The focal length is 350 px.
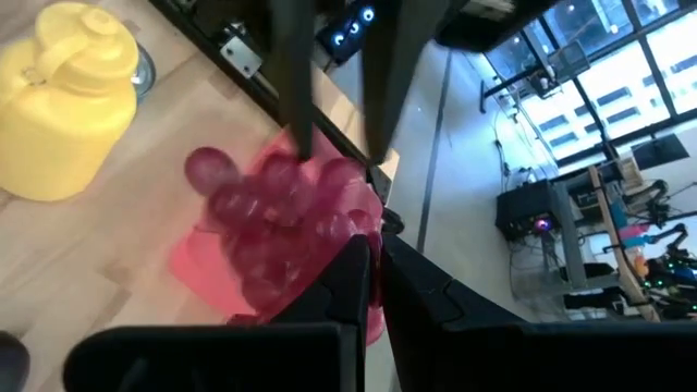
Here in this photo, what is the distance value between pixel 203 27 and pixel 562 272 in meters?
3.54

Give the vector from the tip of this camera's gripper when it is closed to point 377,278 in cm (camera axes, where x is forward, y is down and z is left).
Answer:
(-0.7, 0.6, 0.2)

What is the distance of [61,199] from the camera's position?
30.6cm

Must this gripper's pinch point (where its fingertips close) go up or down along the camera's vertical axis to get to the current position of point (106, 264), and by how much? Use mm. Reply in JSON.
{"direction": "down", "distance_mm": 44}

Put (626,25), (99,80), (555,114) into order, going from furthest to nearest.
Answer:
(555,114) → (626,25) → (99,80)

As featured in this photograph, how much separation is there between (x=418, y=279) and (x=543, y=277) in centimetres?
363.4

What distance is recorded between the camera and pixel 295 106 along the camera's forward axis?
4.62 inches

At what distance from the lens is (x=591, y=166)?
3517 millimetres

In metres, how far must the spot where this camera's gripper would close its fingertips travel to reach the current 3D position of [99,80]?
0.19

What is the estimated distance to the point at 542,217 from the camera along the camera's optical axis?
3199mm

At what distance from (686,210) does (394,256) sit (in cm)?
415.3

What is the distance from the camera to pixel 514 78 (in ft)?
14.63

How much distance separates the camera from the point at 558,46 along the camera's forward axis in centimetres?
393.4

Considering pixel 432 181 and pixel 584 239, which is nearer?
pixel 432 181

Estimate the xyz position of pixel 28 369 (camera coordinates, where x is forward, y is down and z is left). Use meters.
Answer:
(0.258, 0.129, 0.233)

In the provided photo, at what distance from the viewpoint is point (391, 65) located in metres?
0.12

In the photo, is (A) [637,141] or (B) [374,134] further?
(A) [637,141]

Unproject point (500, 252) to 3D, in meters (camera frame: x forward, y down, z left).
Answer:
(3.187, 0.527, -1.382)

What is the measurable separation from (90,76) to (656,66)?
4.85 metres

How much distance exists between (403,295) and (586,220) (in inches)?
158.52

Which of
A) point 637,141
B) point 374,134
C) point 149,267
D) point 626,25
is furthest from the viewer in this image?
point 637,141

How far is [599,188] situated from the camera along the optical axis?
324.4 cm

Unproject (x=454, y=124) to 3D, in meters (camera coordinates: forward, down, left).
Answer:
(3.548, -0.689, -1.077)

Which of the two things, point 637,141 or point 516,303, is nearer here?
point 516,303

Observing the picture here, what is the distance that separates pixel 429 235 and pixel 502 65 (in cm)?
315.8

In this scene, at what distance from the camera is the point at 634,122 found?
384.2 cm

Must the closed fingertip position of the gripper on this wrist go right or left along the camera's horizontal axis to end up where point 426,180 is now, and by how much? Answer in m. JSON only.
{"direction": "right", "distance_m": 0.587}
